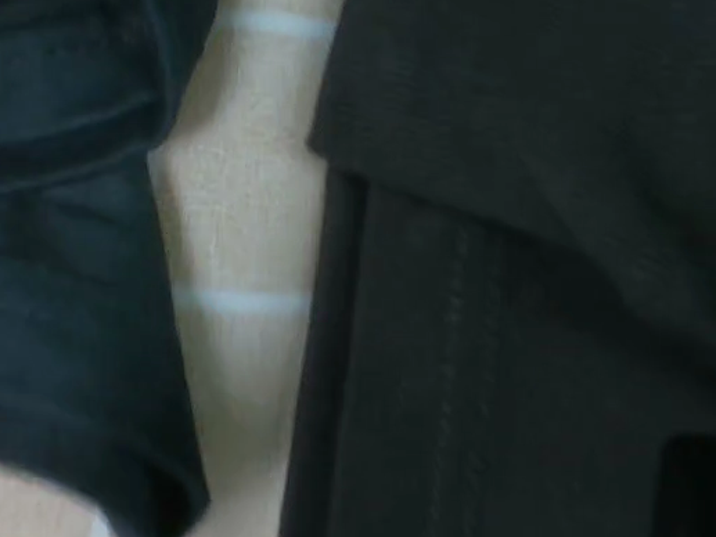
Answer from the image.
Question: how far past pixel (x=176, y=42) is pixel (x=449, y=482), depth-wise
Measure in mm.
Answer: 25 mm behind.

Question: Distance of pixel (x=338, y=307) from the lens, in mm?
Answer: 171 mm, roughly.

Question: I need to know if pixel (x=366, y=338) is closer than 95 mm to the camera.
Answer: nope

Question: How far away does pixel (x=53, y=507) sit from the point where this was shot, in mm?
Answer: Close to 164 mm.

